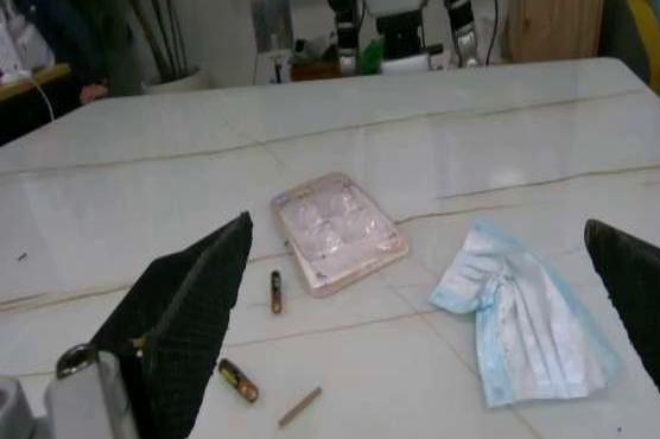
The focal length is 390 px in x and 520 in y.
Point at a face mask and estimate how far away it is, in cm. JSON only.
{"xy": [541, 348], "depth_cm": 28.9}
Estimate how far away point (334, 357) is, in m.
0.310
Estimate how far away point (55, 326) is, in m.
0.380
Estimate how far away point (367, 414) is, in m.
0.270
